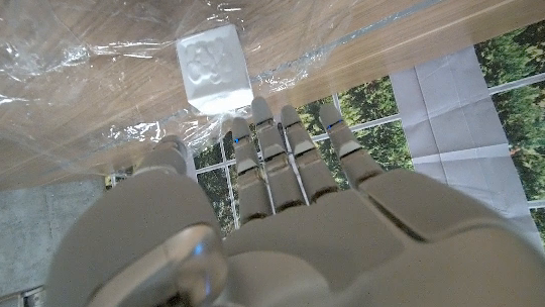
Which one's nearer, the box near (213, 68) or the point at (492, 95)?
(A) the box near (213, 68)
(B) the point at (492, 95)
A
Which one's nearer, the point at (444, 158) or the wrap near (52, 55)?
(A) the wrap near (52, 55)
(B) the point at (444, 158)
A
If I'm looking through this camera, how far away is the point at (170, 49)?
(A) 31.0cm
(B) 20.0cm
B
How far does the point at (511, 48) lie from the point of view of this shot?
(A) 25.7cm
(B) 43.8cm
B
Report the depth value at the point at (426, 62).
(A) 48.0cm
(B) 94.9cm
A
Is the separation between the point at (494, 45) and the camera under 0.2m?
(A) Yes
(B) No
B
